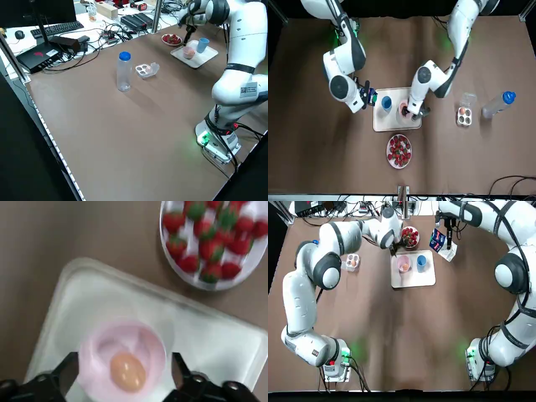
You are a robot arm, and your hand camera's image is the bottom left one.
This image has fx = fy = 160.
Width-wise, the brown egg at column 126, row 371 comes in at 5.9 cm.
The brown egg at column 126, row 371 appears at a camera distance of 22.6 cm.
